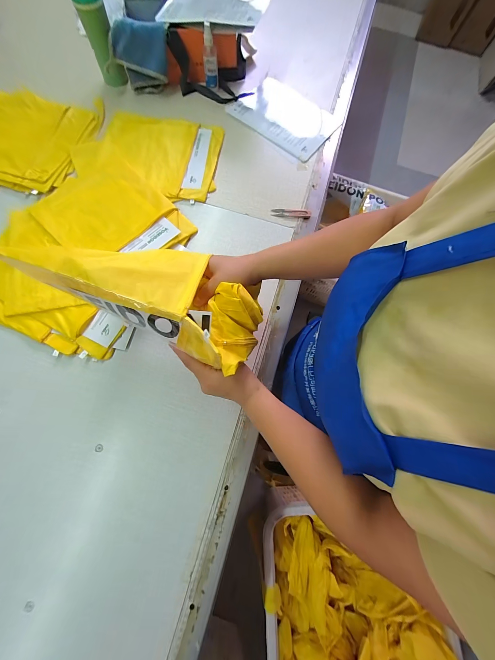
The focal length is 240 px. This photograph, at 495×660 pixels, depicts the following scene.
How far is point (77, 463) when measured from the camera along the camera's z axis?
46.4 cm

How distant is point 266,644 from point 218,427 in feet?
4.268

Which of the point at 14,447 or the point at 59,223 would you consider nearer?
the point at 14,447

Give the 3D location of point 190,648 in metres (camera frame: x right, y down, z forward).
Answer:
(-0.093, 0.506, 0.400)

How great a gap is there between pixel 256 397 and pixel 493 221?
0.974 ft

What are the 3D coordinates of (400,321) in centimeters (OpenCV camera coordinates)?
(13.1, -0.8, 21.3)

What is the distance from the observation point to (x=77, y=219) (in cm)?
56.8

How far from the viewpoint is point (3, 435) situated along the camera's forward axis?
47.0 centimetres

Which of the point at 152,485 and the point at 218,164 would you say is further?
the point at 218,164

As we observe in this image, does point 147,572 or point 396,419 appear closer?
point 396,419

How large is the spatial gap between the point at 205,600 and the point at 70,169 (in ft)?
3.193

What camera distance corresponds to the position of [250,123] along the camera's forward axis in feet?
2.327

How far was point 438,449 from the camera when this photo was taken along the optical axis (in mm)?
162

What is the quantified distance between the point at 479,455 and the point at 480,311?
92mm

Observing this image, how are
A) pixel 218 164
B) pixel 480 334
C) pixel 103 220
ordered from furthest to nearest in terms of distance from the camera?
pixel 218 164, pixel 103 220, pixel 480 334

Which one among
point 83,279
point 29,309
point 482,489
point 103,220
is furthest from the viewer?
point 103,220

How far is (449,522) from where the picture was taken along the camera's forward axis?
0.153 metres

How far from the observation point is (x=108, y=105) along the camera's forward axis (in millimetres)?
714

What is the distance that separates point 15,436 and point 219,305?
0.498m

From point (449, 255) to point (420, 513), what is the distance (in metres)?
0.180

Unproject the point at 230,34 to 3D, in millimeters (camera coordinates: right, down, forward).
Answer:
(-46, -782, 618)

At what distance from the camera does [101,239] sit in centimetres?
55.9

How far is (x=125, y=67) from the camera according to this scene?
635 millimetres
